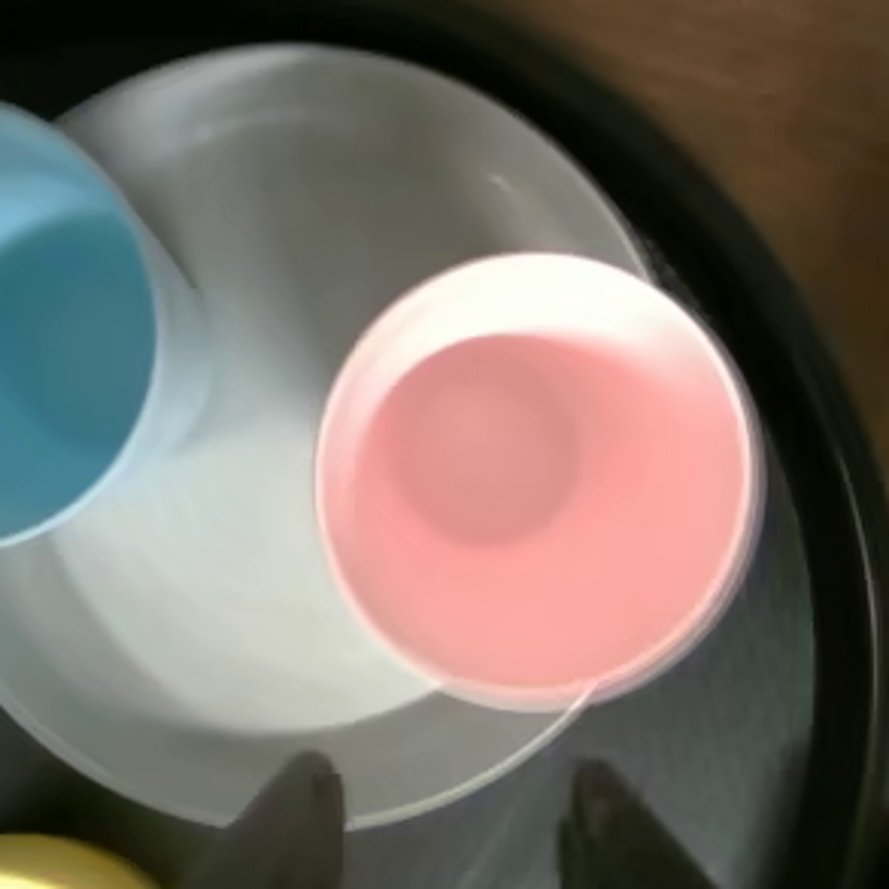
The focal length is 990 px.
Operator: Tell me the width of the pink cup at (535,441) in the real world.
Robot: 3.0 inches.
Operator: What's the distance to the pink cup at (535,441) from the camera position?
Robot: 9.9 inches.
